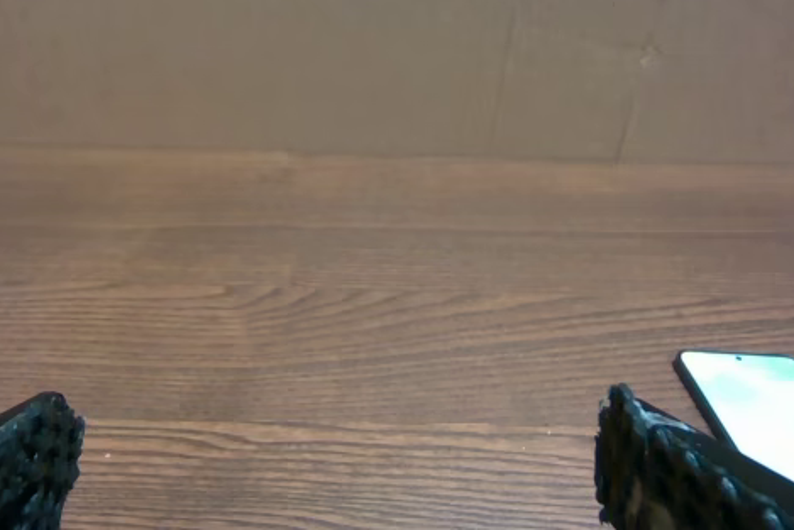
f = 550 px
Q1. How far forward, along the gripper's axis, is the phone from the tips of the jaws in inches? Return JSON.
A1. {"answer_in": 6.1}

Q2. How far do the fingertips need to slide left or right to match up with the phone in inches? Return JSON. Count right as positive.
A2. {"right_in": 9.4}

